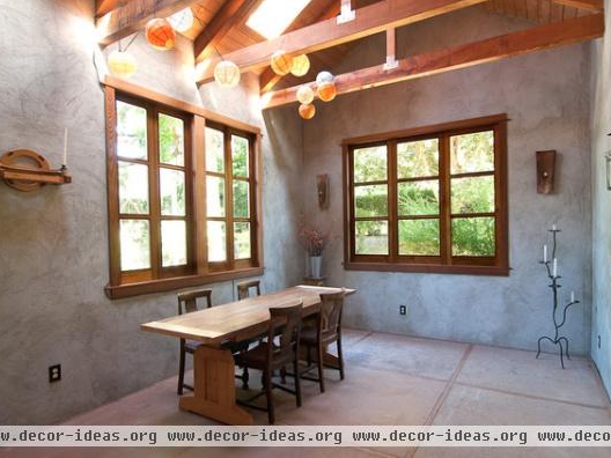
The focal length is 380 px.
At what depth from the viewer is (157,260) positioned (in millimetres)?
3768

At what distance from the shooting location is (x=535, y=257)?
4.17m

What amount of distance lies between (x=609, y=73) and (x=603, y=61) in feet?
1.20

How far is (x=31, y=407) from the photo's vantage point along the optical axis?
2.77m

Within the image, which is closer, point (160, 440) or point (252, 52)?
point (160, 440)

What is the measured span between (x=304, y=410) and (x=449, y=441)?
1063mm

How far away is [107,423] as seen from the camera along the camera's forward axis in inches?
113

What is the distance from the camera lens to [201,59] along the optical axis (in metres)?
4.05

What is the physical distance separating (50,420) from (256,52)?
3531 mm

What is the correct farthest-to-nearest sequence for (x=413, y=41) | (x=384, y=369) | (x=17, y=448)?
(x=413, y=41) → (x=384, y=369) → (x=17, y=448)

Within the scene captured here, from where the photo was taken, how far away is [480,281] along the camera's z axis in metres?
4.46

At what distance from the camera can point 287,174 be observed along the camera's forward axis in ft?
18.0

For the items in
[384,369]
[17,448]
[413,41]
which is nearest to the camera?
[17,448]

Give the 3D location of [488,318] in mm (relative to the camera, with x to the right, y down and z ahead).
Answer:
(2156, 1054, 4419)

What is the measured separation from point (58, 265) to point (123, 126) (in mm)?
1339

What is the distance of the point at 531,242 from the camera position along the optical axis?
4189 mm

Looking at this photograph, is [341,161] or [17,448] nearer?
[17,448]

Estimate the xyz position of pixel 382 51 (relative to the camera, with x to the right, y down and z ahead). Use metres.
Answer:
(1.05, -2.40, 5.14)

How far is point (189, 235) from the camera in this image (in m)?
4.11

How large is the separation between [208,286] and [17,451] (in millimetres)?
2017

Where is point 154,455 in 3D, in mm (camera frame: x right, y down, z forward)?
(-948, 1425, 2444)

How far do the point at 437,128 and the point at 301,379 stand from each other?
3344 mm
